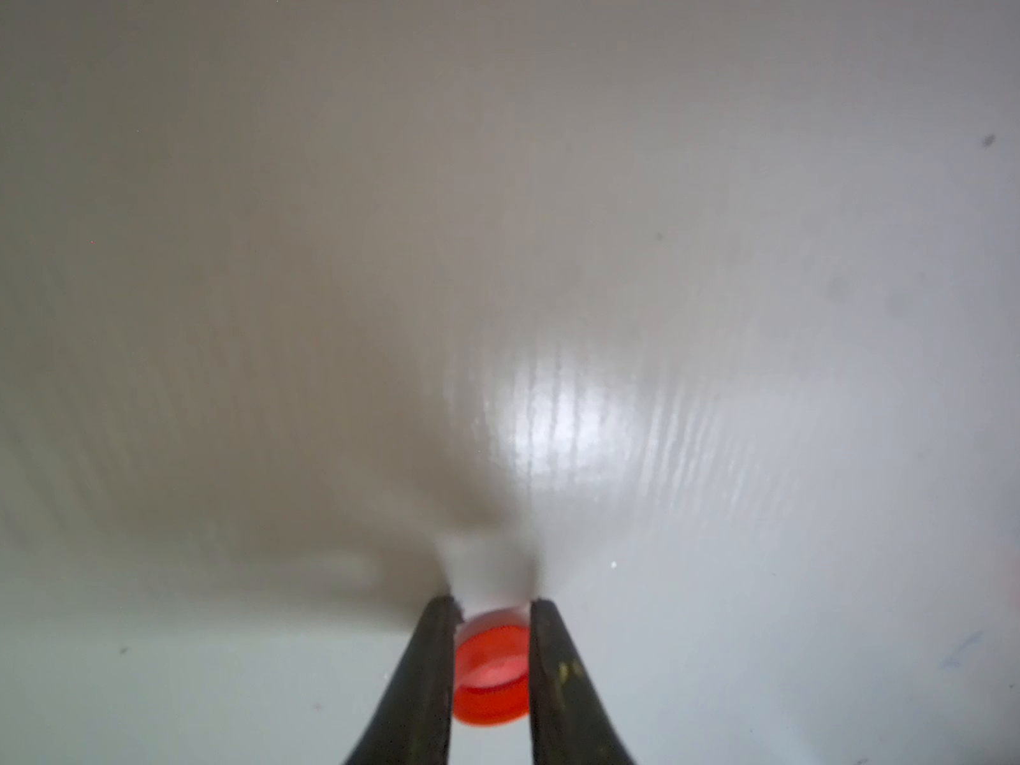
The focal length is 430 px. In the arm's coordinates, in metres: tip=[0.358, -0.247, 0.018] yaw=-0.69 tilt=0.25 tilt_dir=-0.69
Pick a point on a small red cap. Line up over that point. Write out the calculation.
Small red cap: pixel (492, 657)
Going straight down, the gripper lands at: (493, 620)
Error right in the picture: about -0.001 m
Error up in the picture: about -0.006 m
Picture right, in the arm's axes = (cos(yaw), sin(yaw)) = (cos(-0.69), sin(-0.69)) = (0.771, -0.637)
Picture up, in the arm's axes = (-sin(yaw), cos(yaw)) = (0.637, 0.771)
Move = error right * picture right + error up * picture up = -0.001 * (0.771, -0.637) + (-0.006) * (0.637, 0.771) = (-0.005, -0.004) m
Goal = tip + move = (0.358, -0.247) + (-0.005, -0.004) = (0.353, -0.251) m
Distance to move = sqrt((-0.005)^2 + (-0.004)^2) = 0.006 m
Lined up already (within 0.02 m)? 0.006 < 0.02, so yes
